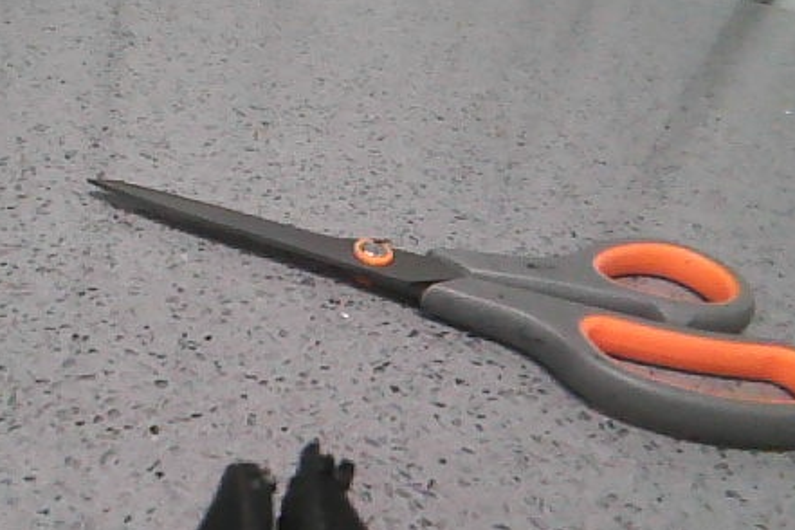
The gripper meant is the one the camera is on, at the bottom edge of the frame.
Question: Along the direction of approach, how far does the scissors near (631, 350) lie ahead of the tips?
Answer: 4.2 inches

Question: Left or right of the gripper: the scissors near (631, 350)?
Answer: Right

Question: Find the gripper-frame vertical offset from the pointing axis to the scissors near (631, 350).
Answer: Down by 1.0 inches

